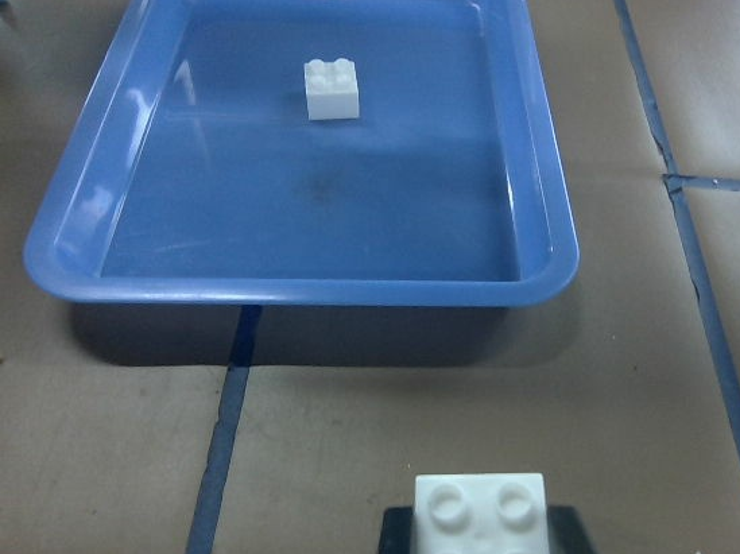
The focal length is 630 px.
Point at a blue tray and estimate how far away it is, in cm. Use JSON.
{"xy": [198, 189], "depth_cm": 35.8}
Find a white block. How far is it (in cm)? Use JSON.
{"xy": [330, 81], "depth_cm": 39.0}
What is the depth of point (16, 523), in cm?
24.9
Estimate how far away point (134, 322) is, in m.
0.305
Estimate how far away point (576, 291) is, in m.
0.334
